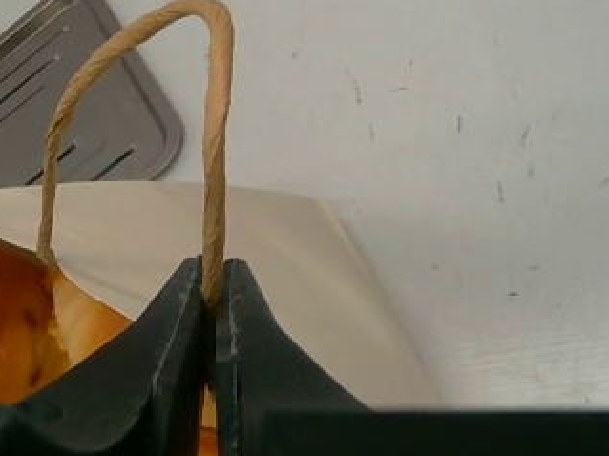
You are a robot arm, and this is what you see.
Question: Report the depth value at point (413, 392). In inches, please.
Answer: 18.5 inches

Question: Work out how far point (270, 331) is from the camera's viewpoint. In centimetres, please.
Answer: 10.4 centimetres

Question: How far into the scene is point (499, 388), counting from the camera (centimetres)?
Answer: 46.7 centimetres

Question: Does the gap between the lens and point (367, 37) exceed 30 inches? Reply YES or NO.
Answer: NO

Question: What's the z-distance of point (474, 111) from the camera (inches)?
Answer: 20.9 inches

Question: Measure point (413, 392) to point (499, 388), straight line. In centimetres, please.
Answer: 5.1 centimetres

